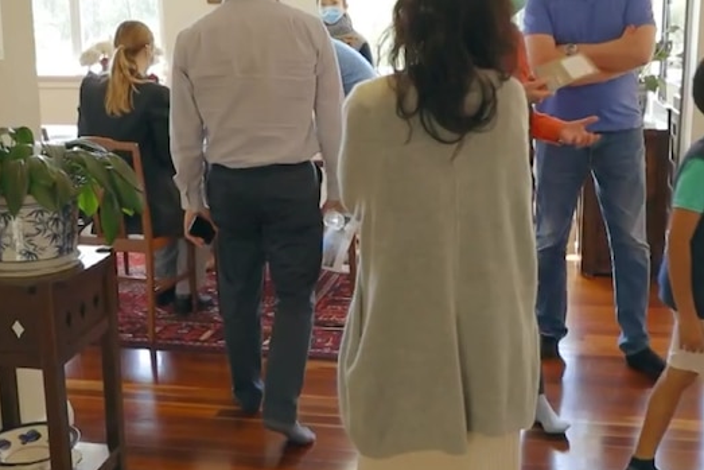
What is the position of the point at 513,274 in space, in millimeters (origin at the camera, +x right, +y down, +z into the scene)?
(278, 67, 1653)

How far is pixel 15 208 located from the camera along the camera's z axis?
2.09 m

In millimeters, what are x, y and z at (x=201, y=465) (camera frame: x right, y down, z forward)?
(-429, 656, 2782)

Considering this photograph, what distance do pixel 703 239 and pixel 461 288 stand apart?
2.90 feet

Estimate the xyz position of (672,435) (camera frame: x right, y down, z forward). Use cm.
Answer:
(97, 61, 290)

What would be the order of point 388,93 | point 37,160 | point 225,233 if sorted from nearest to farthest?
point 388,93 < point 37,160 < point 225,233

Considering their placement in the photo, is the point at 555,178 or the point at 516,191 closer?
the point at 516,191

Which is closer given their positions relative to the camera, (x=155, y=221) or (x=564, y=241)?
(x=564, y=241)

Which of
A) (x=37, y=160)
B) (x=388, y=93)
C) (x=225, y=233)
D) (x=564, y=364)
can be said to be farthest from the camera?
(x=564, y=364)

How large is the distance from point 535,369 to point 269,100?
117 cm

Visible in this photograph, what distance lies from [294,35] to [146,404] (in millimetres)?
1363

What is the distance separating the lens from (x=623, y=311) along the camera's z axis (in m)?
3.39

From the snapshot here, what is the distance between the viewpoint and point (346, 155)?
5.33 ft

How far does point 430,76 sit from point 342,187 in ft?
0.83

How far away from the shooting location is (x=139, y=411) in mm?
3166

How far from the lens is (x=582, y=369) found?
3.42 m

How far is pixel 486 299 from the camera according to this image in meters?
1.63

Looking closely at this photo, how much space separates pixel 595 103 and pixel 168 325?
1.93 meters

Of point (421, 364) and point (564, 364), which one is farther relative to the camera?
point (564, 364)

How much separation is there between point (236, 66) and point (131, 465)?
1171mm

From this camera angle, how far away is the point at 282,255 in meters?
2.73

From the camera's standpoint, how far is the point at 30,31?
8.70ft

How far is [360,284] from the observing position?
172cm
